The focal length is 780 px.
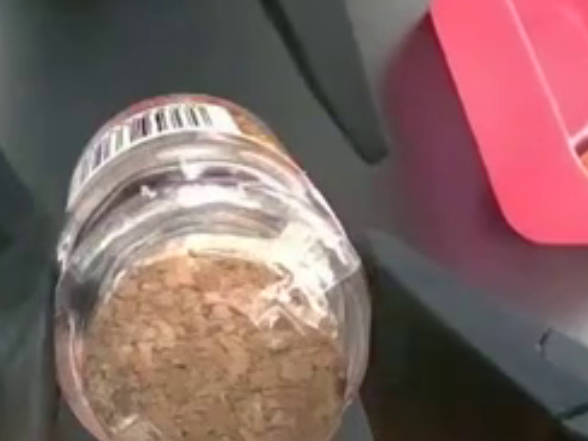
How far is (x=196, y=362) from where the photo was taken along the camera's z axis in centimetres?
9.1

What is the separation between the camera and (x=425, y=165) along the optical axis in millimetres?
444

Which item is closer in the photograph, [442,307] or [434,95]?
[442,307]

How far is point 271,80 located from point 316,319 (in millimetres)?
356

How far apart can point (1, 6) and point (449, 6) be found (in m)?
0.27

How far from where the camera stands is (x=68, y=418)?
1.022 ft

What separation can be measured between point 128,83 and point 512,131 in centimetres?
20.4

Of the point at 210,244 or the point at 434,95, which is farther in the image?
the point at 434,95

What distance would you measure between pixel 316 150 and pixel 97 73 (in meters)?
0.12

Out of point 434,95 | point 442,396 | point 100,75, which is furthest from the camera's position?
point 434,95

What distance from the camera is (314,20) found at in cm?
12.3

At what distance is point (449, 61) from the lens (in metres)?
0.49

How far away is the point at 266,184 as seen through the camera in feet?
0.33

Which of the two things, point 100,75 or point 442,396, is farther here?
point 100,75

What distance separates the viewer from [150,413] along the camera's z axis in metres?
0.09

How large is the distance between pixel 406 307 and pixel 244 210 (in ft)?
0.07

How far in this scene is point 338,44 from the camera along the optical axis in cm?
12.5

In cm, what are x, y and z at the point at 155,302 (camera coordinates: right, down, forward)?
(-1.6, 0.9, 8.8)

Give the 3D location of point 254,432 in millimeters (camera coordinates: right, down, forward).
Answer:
(-5, 24, 94)

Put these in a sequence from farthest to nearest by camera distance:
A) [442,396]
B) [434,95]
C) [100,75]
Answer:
[434,95] > [100,75] > [442,396]

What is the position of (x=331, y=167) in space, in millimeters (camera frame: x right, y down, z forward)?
(18, -28, 421)

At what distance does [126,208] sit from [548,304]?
36.1cm

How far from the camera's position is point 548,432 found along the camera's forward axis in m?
0.07
